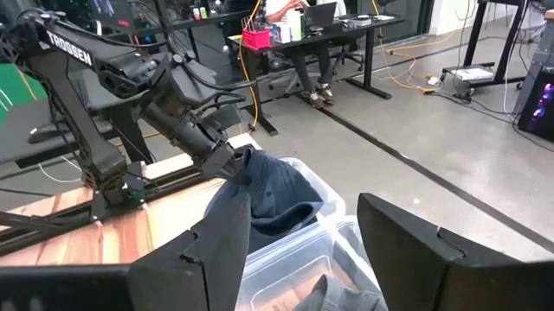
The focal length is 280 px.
Could you work out the distance between the surface at (x=506, y=98) and the surface at (x=334, y=176)?
a) 343 centimetres b) 749 centimetres c) 232 centimetres d) 507 centimetres
c
Let me know the depth of the surface at (x=133, y=250).
a) 196 centimetres b) 60 centimetres c) 108 centimetres
b
Say which is nearer to the lens: the surface at (x=441, y=191) or the surface at (x=404, y=54).
a) the surface at (x=441, y=191) b) the surface at (x=404, y=54)
a
the depth at the surface at (x=279, y=123)?
a) 595 centimetres b) 300 centimetres
b
How big is the depth gap between the surface at (x=506, y=98) and the surface at (x=68, y=53)?
a) 256 centimetres b) 79 centimetres c) 460 centimetres d) 142 centimetres
a
Please give distance of the surface at (x=441, y=191) from the surface at (x=133, y=250).
a) 123 centimetres b) 80 centimetres c) 190 centimetres d) 52 centimetres
c
Could you work out the distance between the surface at (x=68, y=53) and the surface at (x=279, y=123)?
a) 260 centimetres b) 132 centimetres
a
